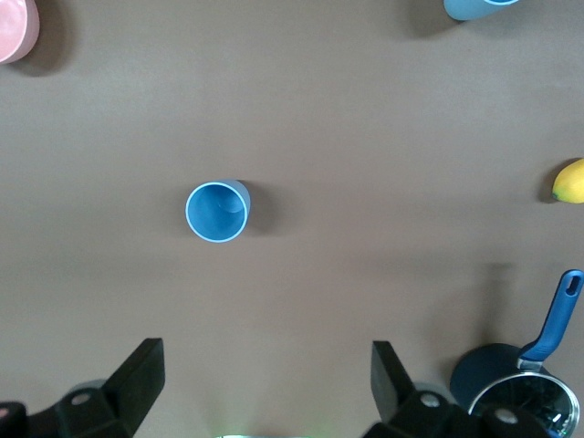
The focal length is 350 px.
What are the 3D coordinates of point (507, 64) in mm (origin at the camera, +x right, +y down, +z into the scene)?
(300, -219, 491)

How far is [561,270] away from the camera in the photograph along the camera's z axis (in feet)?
1.866

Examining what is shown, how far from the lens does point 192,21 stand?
486mm

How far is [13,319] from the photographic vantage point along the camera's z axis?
61.5cm

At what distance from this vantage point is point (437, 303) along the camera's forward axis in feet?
1.932

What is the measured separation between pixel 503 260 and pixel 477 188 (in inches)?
5.15

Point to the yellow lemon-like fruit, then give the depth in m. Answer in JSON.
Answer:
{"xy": [569, 181], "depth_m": 0.492}

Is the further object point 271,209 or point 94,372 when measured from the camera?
point 94,372

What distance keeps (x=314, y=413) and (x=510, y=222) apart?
48.0cm

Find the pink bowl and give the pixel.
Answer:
(14, 26)

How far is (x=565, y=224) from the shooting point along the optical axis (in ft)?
1.799

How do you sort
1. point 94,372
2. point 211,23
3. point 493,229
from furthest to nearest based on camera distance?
point 94,372 → point 493,229 → point 211,23

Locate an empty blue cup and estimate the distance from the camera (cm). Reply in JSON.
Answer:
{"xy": [217, 210], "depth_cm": 53.5}

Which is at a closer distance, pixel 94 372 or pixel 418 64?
pixel 418 64

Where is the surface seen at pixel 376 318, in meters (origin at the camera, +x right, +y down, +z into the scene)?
(0.139, 0.167, 0.599)

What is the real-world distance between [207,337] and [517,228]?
21.36 inches

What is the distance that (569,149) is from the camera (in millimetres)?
519

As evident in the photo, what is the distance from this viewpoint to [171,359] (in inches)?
24.80

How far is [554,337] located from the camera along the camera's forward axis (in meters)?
0.496

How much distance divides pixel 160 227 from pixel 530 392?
0.646 meters
